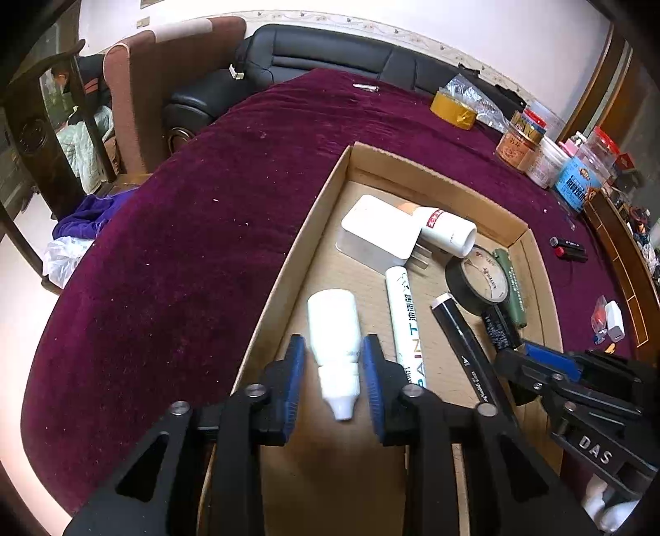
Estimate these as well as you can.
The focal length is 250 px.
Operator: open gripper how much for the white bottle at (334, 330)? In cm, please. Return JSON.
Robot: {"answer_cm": 2}
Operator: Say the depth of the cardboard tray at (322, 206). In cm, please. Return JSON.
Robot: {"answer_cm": 16}
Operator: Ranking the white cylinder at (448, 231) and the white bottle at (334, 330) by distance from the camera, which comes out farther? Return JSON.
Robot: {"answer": "white cylinder"}
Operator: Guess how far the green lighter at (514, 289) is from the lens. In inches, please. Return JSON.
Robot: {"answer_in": 7}
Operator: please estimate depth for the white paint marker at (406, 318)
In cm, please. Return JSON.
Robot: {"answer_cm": 14}
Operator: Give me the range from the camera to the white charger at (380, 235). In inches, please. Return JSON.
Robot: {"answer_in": 6}
